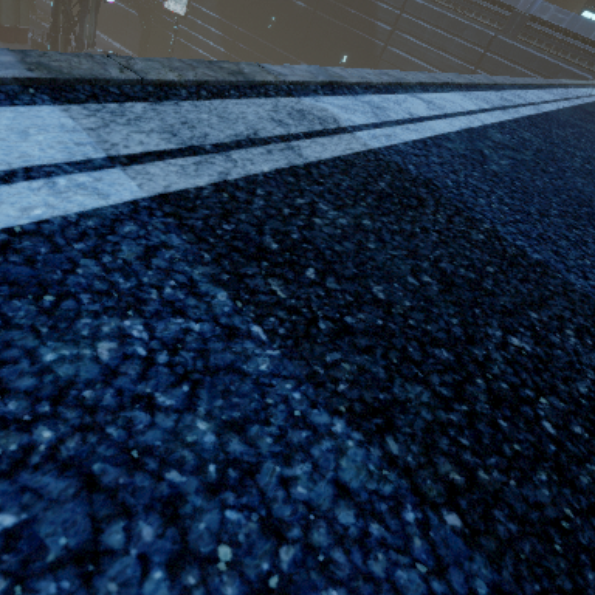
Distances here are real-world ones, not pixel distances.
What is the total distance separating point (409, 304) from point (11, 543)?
4.33 feet

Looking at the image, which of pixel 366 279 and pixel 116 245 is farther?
pixel 366 279

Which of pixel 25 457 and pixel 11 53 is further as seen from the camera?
pixel 11 53

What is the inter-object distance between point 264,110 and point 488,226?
4.24ft

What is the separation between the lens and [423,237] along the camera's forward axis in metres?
2.16

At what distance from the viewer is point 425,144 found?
137 inches

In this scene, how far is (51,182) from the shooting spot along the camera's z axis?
1.40 metres

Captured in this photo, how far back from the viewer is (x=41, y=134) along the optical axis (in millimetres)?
1608

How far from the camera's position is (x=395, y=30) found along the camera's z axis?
35294mm

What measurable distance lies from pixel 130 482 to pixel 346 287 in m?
0.97

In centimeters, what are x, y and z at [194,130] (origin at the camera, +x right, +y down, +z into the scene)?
(-45, -70, 215)

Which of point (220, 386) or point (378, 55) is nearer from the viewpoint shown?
point (220, 386)

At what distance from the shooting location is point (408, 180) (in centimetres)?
271

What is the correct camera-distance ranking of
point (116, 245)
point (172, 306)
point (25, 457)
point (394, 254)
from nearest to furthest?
point (25, 457)
point (172, 306)
point (116, 245)
point (394, 254)

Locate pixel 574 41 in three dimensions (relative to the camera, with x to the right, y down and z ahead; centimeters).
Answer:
(1482, -1383, 3130)

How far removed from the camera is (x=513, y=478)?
1.19m

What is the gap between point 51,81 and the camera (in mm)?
1978

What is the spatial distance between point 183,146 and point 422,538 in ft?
5.33

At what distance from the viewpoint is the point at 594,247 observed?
301 cm

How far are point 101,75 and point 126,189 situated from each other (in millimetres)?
971

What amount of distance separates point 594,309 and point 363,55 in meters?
38.3

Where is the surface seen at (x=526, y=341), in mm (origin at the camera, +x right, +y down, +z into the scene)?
(745, 158, 1769)

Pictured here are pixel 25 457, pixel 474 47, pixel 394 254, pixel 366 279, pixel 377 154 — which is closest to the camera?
pixel 25 457
